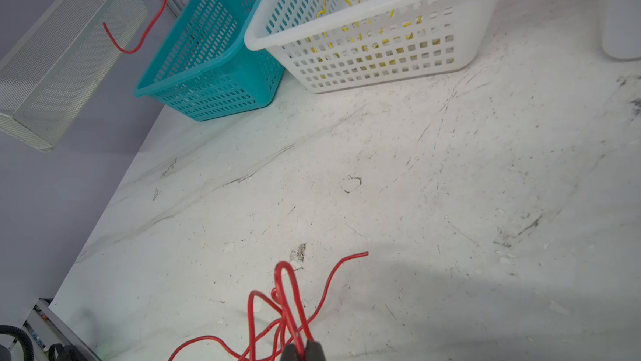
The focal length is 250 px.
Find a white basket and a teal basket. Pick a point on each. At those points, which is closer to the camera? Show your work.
White basket: at (374, 41), depth ≈ 23.8 cm
Teal basket: at (205, 75), depth ≈ 34.1 cm
Comparison: 23.8 < 34.1
Answer: white basket
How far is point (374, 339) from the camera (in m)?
0.193
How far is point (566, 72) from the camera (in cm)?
20.9
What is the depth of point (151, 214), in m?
0.433
